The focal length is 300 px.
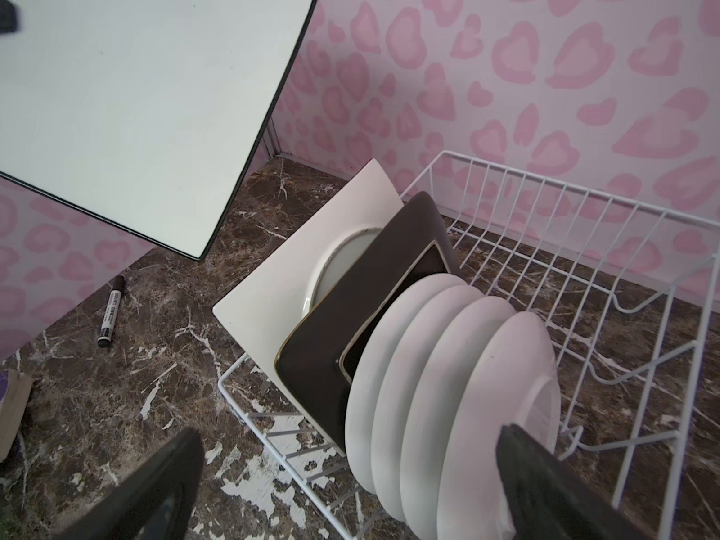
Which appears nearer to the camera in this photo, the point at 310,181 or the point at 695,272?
the point at 695,272

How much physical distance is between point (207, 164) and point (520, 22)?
40.1 centimetres

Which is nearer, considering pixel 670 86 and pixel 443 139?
pixel 670 86

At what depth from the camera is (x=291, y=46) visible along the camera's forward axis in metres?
0.204

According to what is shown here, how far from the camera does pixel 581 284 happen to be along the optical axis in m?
0.449

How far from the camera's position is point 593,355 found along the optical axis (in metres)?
0.386

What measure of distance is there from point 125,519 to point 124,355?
513 millimetres

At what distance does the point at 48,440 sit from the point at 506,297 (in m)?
0.662

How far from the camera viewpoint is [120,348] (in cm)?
46.6

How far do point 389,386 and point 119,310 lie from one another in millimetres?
538

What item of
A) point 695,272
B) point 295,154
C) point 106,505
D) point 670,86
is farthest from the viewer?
point 295,154

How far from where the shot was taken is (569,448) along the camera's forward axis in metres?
0.327

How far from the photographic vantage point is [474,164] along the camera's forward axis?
515 millimetres

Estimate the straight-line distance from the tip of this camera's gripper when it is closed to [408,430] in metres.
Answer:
0.127

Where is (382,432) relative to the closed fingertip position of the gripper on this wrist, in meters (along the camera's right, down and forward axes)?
(0.020, 0.055, 0.117)

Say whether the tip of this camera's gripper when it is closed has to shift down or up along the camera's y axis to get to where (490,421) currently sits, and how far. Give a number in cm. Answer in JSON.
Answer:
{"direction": "down", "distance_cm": 4.2}

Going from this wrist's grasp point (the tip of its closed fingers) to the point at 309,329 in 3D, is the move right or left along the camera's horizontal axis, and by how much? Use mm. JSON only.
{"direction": "left", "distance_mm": 31}

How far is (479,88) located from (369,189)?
274mm

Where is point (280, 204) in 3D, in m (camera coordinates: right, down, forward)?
(-0.174, -0.133, 0.648)

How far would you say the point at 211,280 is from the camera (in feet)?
1.754

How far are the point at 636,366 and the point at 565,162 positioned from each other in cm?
25.8

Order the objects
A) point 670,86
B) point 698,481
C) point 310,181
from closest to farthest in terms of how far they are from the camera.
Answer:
point 698,481
point 670,86
point 310,181

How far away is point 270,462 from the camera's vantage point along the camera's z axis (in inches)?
13.68

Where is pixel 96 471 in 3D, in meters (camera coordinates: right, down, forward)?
(-0.328, 0.235, 0.359)

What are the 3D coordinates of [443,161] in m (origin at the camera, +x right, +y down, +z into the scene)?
(0.147, -0.181, 0.547)

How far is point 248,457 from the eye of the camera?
13.87 inches

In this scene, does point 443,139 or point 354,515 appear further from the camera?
point 443,139
